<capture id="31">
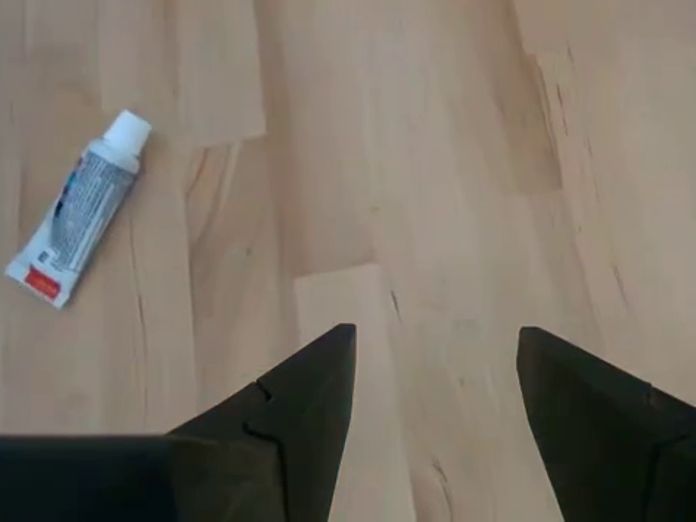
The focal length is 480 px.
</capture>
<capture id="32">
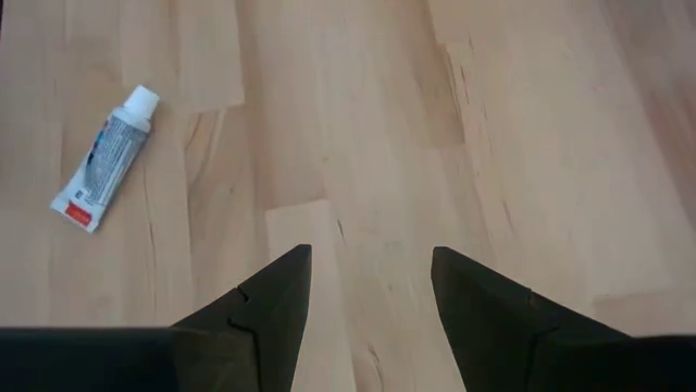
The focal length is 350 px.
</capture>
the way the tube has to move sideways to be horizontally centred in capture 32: right.
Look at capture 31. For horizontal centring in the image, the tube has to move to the right.
